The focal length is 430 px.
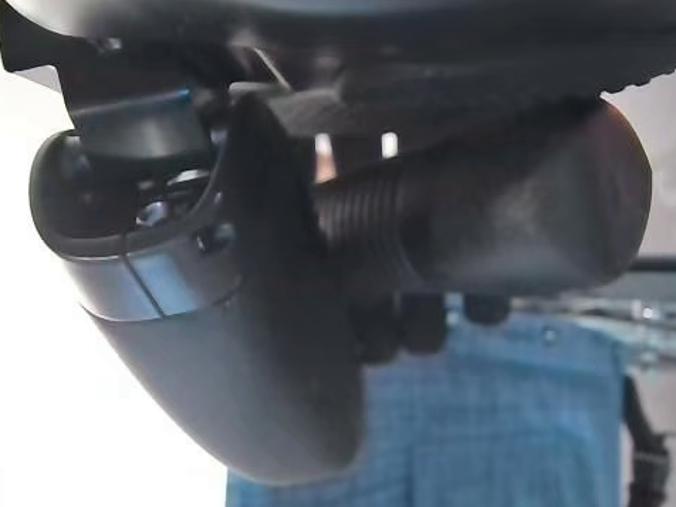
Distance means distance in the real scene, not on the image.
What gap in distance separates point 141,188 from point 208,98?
1.8 centimetres

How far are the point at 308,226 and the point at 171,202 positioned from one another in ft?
0.079

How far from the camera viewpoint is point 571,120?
0.071m

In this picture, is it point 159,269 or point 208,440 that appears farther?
point 208,440

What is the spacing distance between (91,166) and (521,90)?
0.218ft

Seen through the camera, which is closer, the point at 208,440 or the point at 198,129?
the point at 198,129

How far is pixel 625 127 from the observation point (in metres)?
0.080

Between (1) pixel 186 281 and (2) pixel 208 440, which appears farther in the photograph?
(2) pixel 208 440

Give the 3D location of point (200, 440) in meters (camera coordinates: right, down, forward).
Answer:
(-0.029, 0.040, 0.091)

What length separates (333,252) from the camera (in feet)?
0.288

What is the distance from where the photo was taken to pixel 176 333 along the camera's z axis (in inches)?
2.86

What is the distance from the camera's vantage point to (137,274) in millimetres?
66

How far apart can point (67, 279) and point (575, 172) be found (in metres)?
0.086

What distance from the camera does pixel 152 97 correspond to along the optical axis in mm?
64

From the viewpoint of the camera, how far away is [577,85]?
2.46 inches

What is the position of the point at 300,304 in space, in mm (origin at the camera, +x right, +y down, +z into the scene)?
(-7, 9, 77)

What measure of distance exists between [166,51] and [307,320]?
47mm

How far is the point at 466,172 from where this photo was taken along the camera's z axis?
0.076 metres

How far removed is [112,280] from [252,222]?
0.075 feet

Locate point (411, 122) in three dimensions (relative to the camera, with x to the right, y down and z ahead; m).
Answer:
(0.013, -0.024, 0.078)

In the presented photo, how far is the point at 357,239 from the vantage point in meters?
0.087
